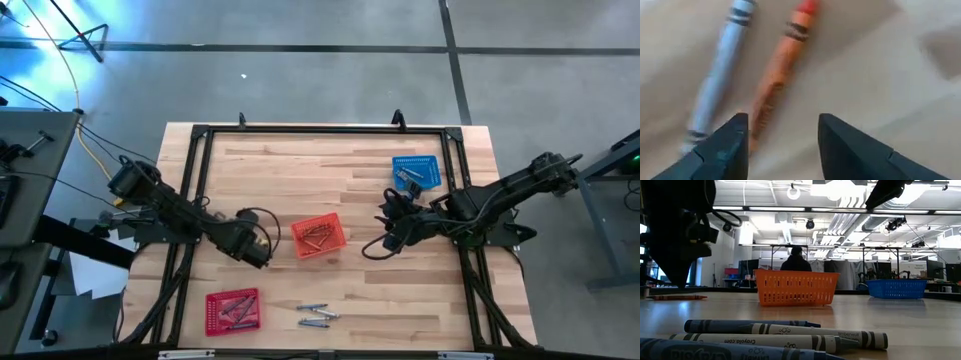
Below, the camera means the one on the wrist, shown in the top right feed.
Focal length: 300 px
To reach the orange crayon seen at (780,66), how far do I go left or right, up or down, forward or back? -> left 0.0 inches, then up 0.5 inches, then forward 1.3 inches
Is the grey crayon seen at (719,66) on the gripper's right or left side? -> left
How far forward must the end effector still travel before its fingertips draw level with the grey crayon seen at (719,66)? -> around 1.6 inches
Robot, how far up or down in your own frame do you need to shift to line up with the grey crayon seen at (719,66)? -> up 0.4 inches
